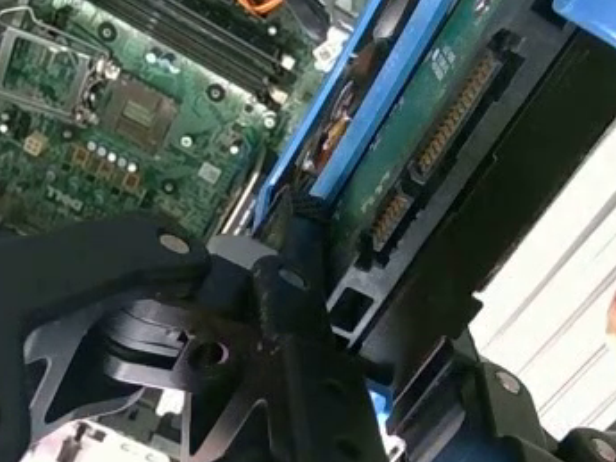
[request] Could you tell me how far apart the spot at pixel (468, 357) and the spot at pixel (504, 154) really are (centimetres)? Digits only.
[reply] 3.8
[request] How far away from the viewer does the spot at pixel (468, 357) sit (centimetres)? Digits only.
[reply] 13.1
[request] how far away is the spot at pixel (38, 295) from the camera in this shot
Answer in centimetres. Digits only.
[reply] 8.5
